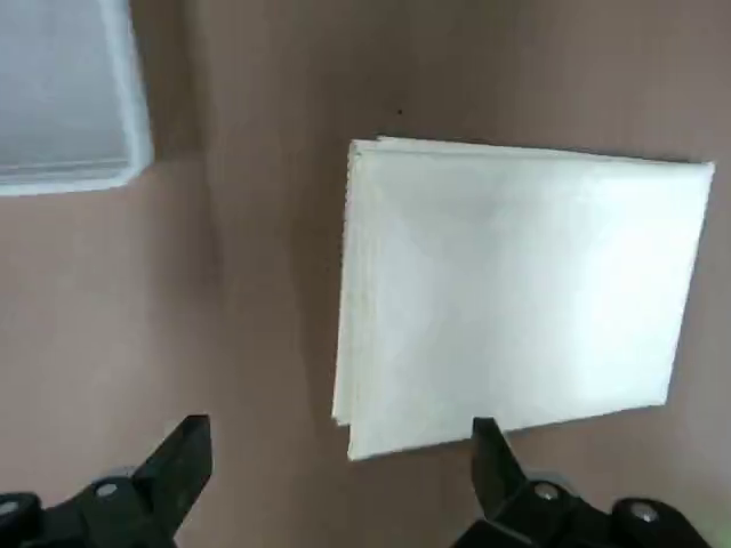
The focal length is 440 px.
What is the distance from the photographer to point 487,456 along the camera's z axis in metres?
0.118

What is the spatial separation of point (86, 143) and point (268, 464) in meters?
0.264

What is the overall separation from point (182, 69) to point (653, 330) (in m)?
0.459

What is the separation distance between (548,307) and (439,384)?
117 millimetres

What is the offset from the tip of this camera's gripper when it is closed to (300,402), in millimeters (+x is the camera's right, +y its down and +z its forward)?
(-44, 46, 194)

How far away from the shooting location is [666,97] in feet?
1.280

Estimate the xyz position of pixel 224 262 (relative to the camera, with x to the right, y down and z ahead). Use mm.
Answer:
(-100, -13, 311)

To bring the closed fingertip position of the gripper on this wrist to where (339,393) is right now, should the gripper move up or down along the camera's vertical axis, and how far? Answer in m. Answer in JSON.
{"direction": "down", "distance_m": 0.039}

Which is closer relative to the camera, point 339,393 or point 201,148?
point 201,148

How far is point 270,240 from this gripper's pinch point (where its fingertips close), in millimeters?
190

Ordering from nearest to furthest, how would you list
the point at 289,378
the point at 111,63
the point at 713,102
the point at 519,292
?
the point at 111,63
the point at 289,378
the point at 519,292
the point at 713,102

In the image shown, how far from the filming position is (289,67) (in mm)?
296

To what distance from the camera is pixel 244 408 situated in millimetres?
338

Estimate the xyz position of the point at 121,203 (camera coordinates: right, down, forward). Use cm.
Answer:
(-15.9, -5.0, 28.5)

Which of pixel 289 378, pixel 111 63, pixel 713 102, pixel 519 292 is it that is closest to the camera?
pixel 111 63

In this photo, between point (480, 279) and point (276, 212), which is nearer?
point (276, 212)

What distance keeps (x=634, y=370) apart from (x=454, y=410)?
19.5 cm

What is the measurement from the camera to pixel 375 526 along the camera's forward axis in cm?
39.6

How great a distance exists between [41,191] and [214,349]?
0.519 ft

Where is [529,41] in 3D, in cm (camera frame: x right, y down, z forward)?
(12.6, -18.6, 34.1)

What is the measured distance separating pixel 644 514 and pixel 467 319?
0.279m

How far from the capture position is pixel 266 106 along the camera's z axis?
0.977ft

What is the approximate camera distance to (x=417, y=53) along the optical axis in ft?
1.046

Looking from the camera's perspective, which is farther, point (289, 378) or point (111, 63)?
point (289, 378)

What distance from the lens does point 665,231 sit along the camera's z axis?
0.404 m

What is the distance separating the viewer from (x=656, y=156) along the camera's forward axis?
0.402 meters

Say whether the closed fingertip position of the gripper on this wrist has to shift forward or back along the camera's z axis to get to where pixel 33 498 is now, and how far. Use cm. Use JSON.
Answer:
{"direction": "back", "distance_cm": 6.1}
